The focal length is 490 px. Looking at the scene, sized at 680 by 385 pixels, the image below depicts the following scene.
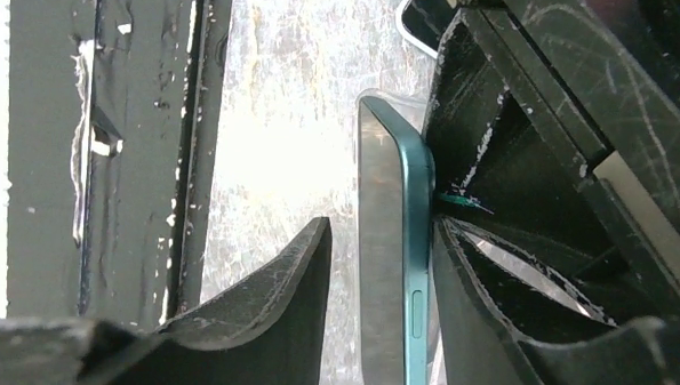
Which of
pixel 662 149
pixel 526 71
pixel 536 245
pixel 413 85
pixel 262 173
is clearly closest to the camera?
pixel 662 149

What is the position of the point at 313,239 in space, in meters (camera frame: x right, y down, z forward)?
(-0.006, 0.012, 0.125)

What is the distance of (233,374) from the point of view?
5.7 cm

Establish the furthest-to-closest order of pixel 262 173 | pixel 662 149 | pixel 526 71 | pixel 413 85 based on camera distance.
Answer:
1. pixel 262 173
2. pixel 413 85
3. pixel 526 71
4. pixel 662 149

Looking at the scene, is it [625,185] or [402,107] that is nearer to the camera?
[625,185]

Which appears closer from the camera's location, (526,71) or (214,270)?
(526,71)

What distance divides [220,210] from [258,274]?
25.2cm

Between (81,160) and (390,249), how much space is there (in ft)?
0.90

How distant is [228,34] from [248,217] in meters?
0.12

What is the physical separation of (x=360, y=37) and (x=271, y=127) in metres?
0.08

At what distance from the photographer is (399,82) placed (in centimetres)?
31.0

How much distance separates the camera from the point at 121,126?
33.6 centimetres

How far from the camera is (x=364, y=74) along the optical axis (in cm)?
31.2

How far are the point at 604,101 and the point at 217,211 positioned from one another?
0.30 metres

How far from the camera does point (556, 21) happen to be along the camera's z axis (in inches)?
2.90

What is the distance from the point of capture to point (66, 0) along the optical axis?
318 millimetres

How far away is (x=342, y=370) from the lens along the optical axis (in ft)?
1.20

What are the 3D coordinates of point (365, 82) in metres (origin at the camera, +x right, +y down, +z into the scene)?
(0.017, -0.070, 0.313)

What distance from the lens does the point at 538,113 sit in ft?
0.29

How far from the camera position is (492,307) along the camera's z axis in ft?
0.26

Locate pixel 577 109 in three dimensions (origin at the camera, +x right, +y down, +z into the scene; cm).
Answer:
(3.9, -1.4, 7.6)

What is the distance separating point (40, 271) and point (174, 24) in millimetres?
198

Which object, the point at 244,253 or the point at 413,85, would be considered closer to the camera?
the point at 413,85
